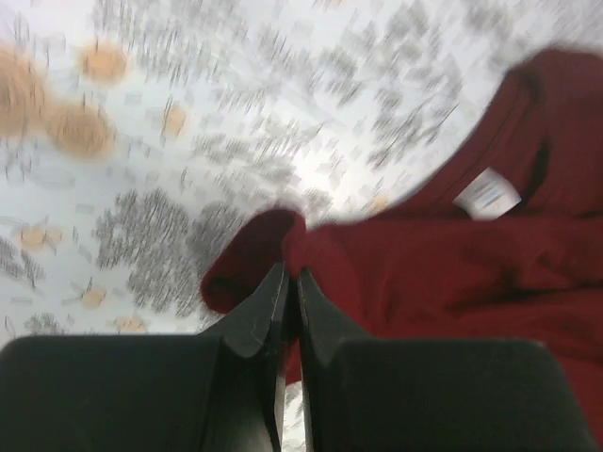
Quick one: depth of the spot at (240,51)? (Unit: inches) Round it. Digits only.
8
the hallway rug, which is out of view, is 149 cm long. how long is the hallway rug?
149 cm
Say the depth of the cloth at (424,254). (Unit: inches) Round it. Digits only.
10
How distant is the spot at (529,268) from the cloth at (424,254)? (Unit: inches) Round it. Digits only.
3
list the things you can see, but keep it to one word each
gripper, cloth, tag, flowers
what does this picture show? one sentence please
a dark gripper is over a crumpled dark red cloth with a small white tag, lying on a pale surface with a floral print.
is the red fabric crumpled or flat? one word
crumpled
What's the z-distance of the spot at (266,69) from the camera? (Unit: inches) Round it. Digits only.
9
